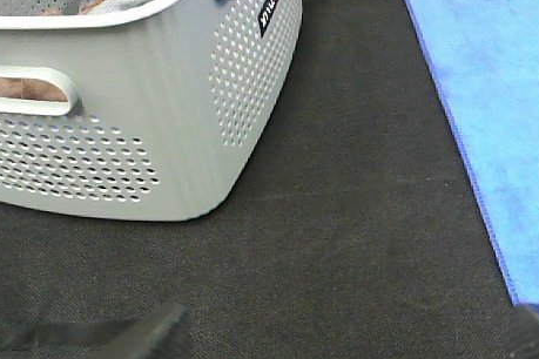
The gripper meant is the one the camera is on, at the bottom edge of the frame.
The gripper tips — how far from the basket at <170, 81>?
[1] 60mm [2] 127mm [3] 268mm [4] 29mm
[3]
